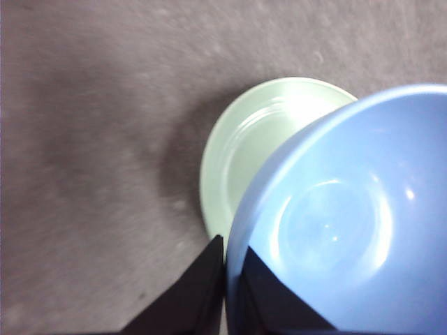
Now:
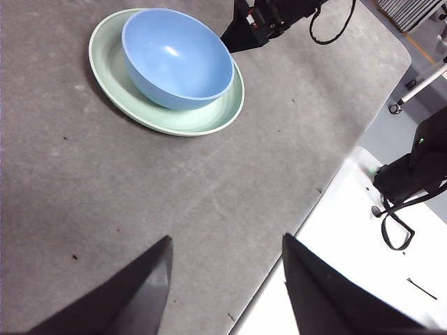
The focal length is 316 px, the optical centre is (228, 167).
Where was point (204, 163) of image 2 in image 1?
out of view
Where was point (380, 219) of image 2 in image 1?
out of view
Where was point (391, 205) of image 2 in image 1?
out of view
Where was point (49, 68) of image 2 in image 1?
[146, 171]
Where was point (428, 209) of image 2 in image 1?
out of view
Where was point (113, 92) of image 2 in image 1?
[222, 222]
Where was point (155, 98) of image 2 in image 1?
hidden
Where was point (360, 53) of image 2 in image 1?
out of view
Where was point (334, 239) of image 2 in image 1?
out of view
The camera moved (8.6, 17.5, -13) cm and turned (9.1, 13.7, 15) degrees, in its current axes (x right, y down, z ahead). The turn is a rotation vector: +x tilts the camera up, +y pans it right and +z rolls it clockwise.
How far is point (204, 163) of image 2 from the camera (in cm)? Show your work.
Match in image 1: out of view, so can't triangulate
Depth ≈ 39.0 cm
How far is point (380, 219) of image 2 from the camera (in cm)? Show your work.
Match in image 1: out of view, so can't triangulate
Depth ≈ 48.4 cm
